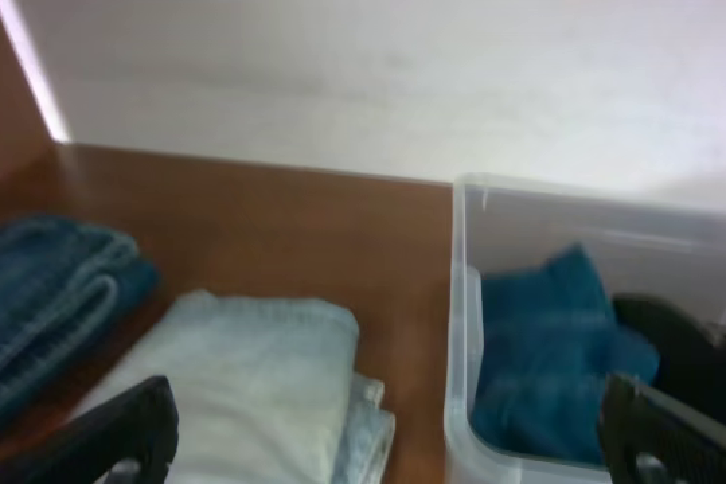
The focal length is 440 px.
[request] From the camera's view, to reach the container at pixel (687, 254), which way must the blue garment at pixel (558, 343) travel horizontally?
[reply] Right
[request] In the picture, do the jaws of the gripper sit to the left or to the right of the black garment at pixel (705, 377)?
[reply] Left
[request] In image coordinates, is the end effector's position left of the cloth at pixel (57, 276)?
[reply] No
